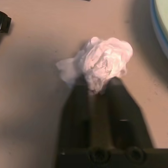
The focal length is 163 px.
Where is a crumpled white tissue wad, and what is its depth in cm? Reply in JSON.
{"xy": [105, 63], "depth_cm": 10.1}
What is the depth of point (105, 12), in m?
0.16
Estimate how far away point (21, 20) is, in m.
0.16
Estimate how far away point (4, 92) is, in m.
0.13
